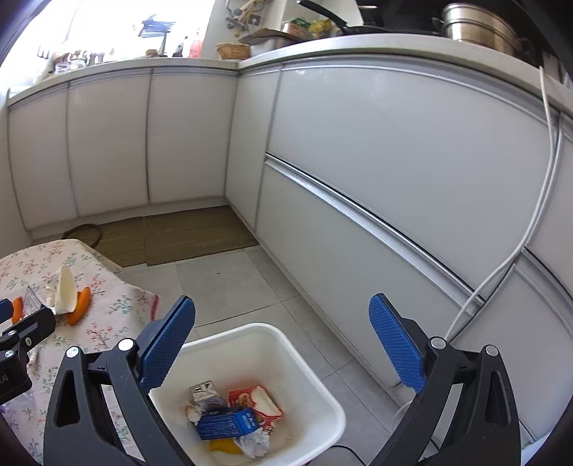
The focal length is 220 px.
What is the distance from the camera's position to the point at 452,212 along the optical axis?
269 millimetres

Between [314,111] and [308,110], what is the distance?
2.3cm

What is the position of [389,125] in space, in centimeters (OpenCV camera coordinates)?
(19.8, -20.6, 33.4)

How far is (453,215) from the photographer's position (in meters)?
0.27

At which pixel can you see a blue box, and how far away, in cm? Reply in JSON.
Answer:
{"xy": [227, 423], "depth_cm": 30.9}

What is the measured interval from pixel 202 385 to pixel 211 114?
101.6 cm

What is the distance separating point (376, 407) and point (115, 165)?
1.30 m

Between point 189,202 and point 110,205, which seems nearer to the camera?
point 110,205

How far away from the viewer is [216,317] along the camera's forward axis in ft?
2.05

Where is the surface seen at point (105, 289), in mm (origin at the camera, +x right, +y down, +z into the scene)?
(-336, 99, 311)

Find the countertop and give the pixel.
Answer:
(322, 47)

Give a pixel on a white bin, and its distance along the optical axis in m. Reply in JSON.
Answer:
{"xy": [287, 344], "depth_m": 0.311}

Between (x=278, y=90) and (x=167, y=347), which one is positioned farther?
(x=278, y=90)

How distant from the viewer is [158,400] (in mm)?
203

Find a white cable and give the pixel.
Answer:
[549, 170]

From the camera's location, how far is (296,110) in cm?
54.3

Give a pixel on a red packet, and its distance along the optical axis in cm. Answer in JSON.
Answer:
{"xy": [256, 402], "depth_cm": 35.9}

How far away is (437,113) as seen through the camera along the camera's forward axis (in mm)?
248

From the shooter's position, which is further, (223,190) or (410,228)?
(223,190)

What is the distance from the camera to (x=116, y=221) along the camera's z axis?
0.90 meters

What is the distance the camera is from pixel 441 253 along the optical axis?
0.973 ft

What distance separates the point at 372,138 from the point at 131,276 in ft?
2.79
